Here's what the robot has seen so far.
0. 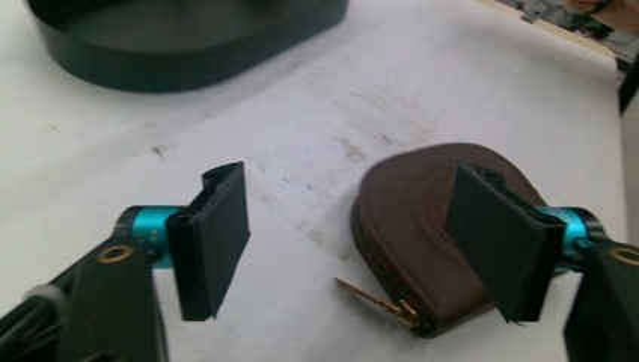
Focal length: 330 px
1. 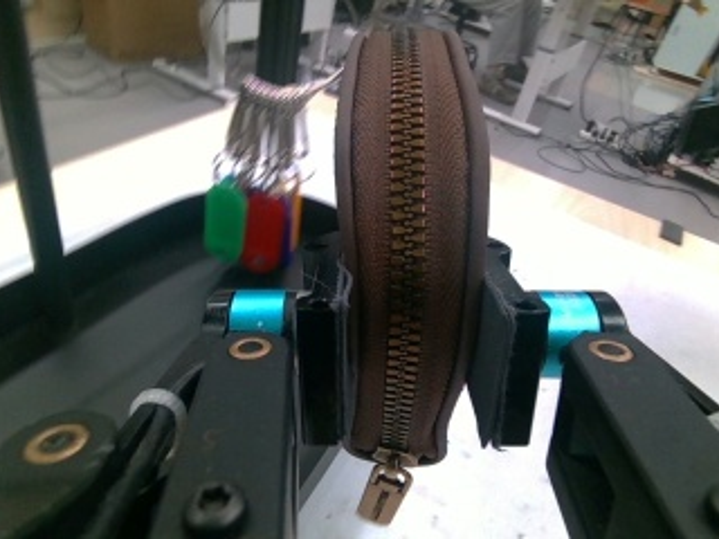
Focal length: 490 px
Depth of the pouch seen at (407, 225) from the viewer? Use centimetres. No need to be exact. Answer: 8
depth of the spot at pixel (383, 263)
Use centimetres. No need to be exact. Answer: 9
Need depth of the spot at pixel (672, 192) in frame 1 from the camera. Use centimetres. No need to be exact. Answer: 229
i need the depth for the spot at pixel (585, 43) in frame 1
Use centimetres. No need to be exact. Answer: 266
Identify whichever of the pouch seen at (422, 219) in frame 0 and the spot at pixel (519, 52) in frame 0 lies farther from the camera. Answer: spot at pixel (519, 52) in frame 0
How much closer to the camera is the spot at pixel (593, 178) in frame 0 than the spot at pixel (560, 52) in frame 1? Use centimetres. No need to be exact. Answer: 223
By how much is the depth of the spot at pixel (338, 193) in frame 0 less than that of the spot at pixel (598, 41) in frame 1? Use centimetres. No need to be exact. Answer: 290
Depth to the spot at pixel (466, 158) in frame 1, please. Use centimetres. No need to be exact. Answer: 9
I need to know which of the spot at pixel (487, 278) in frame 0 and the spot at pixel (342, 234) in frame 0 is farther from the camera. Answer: spot at pixel (342, 234) in frame 0
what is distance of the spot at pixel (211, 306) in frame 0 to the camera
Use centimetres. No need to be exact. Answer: 8
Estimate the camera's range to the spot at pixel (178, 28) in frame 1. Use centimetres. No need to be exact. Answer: 214
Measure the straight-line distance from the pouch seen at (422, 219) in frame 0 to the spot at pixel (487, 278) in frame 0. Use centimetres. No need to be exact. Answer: 7
